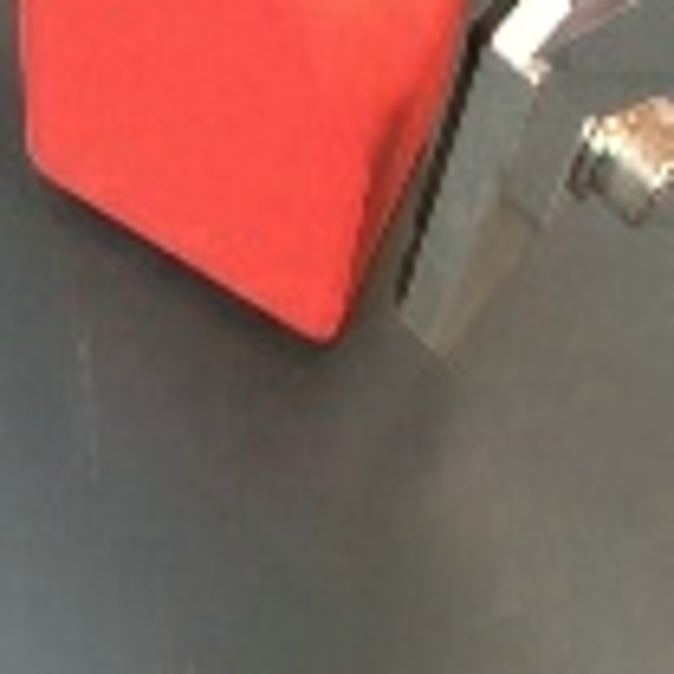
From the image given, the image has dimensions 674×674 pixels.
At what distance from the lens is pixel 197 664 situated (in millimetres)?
128

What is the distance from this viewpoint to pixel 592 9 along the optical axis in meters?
0.103

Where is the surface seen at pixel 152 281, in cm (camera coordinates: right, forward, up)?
(-2.8, 15.2, 0.6)

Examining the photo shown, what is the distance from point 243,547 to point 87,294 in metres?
0.038

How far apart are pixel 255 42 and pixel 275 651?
0.057 metres

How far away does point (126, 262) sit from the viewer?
0.499 feet

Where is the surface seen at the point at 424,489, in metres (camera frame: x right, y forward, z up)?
(0.011, 0.143, -0.015)

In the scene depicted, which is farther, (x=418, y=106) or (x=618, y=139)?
(x=418, y=106)

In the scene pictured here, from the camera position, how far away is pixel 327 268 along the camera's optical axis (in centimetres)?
13.6

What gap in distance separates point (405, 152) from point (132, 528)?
0.177ft

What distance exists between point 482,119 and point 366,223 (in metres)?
0.027

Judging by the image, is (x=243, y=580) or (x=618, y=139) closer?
(x=618, y=139)

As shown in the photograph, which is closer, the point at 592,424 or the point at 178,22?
the point at 178,22

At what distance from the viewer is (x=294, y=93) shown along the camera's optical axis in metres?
0.123

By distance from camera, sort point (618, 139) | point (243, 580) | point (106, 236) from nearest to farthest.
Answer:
1. point (618, 139)
2. point (243, 580)
3. point (106, 236)

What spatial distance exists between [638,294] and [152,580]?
8.0 cm

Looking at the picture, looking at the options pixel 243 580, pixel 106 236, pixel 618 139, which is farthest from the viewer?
pixel 106 236

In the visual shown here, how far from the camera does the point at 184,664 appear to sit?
12.7cm

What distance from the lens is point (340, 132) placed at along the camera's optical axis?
12.4 cm

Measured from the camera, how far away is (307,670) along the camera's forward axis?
130 millimetres

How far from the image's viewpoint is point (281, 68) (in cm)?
12.2

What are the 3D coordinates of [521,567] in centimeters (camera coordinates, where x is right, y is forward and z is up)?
(2.3, 14.0, -2.2)

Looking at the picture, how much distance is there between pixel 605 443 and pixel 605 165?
1.76 inches
